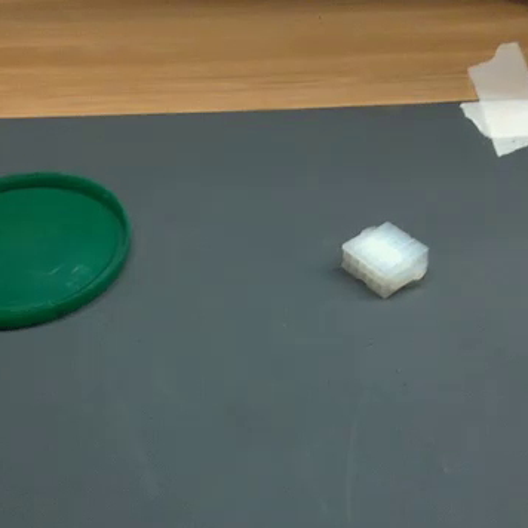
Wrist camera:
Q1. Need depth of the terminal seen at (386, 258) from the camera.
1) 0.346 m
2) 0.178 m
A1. 1

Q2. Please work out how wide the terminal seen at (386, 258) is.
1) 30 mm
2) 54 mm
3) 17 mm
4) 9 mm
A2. 1

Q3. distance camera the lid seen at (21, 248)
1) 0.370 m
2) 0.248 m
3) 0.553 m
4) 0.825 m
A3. 1

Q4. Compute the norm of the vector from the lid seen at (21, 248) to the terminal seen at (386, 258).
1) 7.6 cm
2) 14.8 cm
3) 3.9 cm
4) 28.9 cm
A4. 2

